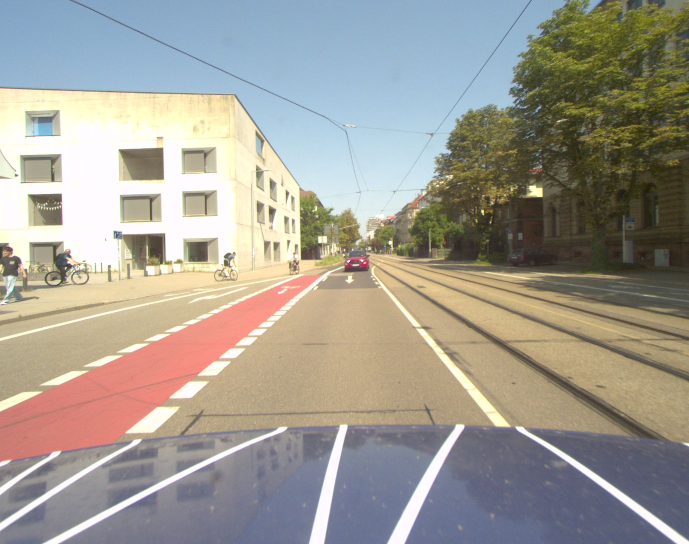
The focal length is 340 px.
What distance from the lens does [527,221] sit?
41.2m

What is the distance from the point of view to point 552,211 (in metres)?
34.7

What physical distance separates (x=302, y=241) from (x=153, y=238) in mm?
28040

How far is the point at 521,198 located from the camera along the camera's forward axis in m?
36.5

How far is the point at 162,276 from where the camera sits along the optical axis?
2237cm

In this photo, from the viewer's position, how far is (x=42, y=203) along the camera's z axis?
27.6m

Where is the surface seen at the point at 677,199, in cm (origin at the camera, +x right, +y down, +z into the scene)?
(1960, -427, 2007)

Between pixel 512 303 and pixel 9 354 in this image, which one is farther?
pixel 512 303

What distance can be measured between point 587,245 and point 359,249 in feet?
61.4

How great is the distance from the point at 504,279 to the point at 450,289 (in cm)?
482

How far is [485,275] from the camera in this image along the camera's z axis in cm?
1808

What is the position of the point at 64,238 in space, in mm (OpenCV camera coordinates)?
(-21654, -2599, 26419)

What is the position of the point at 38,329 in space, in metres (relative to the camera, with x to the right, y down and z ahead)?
(-7.50, 1.38, 8.49)

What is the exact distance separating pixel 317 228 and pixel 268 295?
49561mm

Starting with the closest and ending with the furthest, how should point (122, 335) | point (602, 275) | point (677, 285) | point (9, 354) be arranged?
point (9, 354) < point (122, 335) < point (677, 285) < point (602, 275)

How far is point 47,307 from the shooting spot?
1101cm

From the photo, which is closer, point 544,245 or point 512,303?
point 512,303

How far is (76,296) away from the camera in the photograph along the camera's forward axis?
13462mm

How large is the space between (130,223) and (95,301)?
16.1 m

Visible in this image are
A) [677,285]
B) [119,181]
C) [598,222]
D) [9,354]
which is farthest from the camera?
[119,181]

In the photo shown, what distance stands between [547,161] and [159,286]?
23884 millimetres

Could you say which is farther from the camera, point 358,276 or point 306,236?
point 306,236

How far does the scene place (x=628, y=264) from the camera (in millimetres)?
19618
